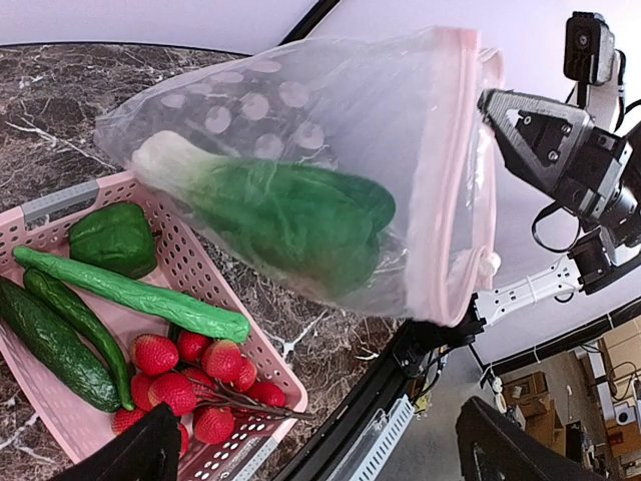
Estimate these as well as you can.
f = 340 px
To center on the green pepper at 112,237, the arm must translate left.
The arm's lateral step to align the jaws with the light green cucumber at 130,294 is 16 cm to the left.
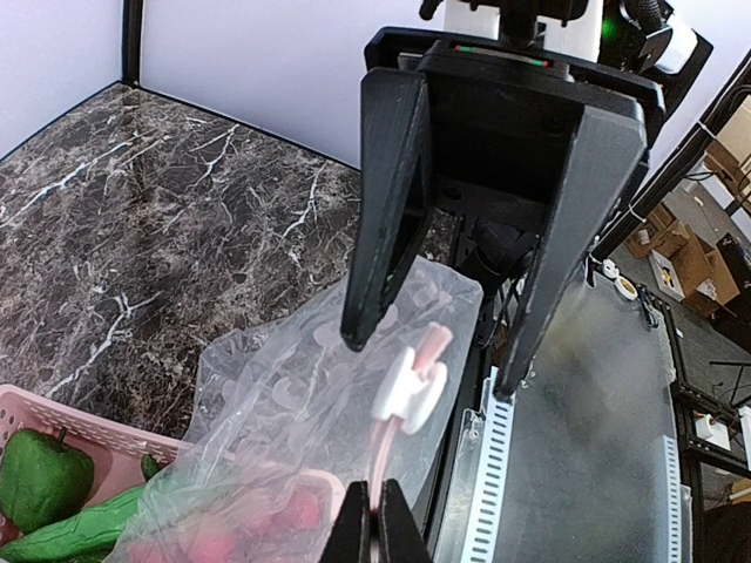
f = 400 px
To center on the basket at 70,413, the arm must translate left.
